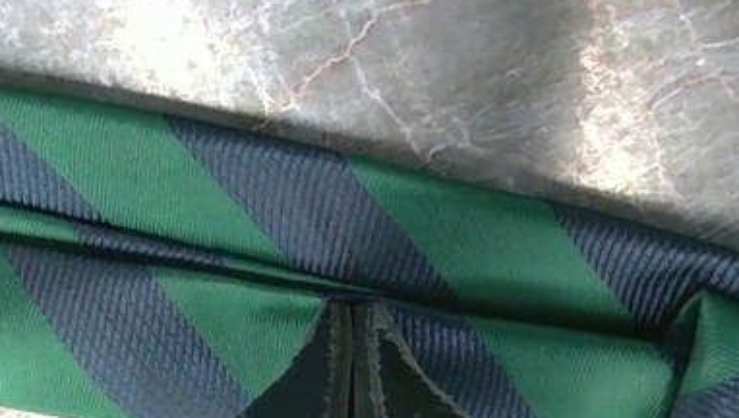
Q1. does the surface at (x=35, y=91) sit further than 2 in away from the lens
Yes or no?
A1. yes

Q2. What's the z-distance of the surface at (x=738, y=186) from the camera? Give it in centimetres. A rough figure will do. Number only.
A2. 14

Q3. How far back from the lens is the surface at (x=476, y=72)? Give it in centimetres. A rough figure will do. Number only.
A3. 13

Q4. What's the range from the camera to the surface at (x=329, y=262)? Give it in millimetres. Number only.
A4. 145

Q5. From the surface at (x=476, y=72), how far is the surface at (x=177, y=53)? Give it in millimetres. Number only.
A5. 50

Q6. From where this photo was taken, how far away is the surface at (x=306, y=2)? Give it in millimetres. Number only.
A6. 134

